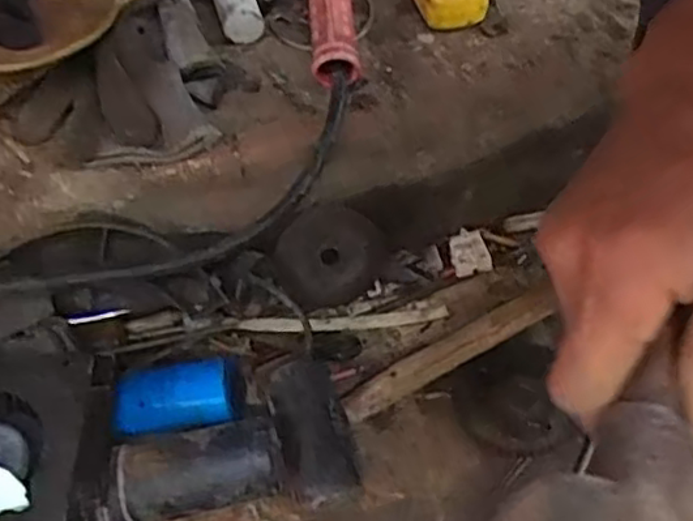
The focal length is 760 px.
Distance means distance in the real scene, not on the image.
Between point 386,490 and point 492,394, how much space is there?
0.362 ft

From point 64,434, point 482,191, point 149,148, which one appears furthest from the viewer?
point 482,191

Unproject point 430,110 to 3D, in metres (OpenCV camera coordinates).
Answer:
(0.071, -0.127, 0.632)

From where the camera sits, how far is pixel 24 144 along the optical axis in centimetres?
60.1

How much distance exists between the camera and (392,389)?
595 millimetres

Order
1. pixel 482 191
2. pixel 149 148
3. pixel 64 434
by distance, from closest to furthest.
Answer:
pixel 64 434, pixel 149 148, pixel 482 191

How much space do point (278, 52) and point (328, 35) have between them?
63mm

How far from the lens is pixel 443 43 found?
645 mm

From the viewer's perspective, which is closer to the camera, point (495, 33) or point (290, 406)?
point (290, 406)

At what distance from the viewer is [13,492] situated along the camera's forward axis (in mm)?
533

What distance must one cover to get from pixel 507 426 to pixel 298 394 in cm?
16.2

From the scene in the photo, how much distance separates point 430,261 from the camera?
0.69m

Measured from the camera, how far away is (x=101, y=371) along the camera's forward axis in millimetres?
544

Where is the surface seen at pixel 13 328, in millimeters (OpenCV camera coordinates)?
(-249, 50, 604)

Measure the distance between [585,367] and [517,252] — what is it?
0.47 meters

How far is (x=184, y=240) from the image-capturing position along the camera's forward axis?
2.042 ft

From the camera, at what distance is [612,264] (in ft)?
0.72

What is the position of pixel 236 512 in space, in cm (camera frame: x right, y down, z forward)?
(-7.8, 18.1, 57.0)

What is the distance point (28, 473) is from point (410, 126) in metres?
0.38

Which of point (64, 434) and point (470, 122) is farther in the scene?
point (470, 122)

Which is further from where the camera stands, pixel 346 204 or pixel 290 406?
pixel 346 204

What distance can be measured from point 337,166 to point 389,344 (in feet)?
0.52

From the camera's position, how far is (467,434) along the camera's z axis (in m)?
0.59
